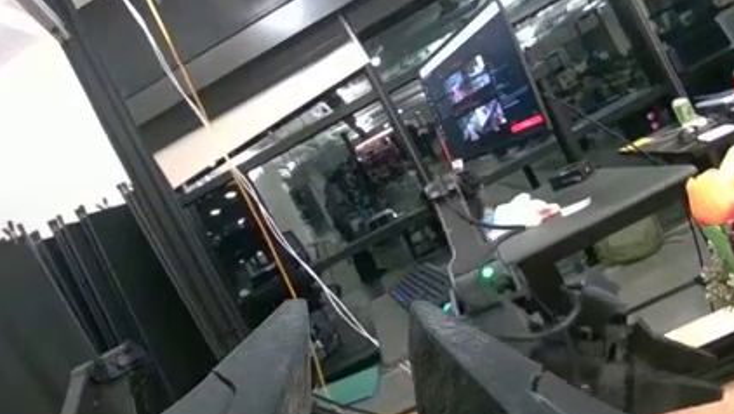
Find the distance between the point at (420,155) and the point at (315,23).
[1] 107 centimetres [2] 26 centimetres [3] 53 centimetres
[1] 107 centimetres
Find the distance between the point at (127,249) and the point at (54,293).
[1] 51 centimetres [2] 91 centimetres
[1] 51 centimetres
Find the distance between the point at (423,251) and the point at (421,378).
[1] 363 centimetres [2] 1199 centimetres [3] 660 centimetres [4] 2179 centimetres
[1] 363 centimetres
